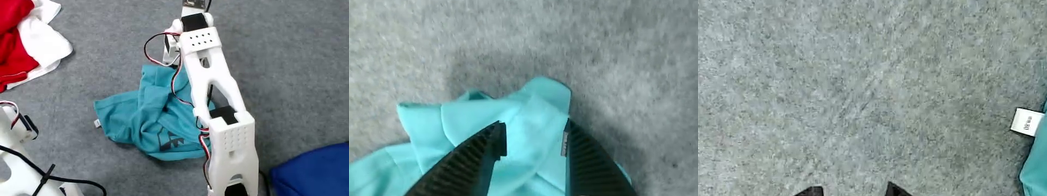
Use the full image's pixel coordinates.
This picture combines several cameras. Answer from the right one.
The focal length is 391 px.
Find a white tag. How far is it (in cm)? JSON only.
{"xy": [1026, 122], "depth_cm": 22.9}
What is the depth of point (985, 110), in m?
0.234
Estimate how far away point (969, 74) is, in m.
0.228
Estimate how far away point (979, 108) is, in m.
0.234
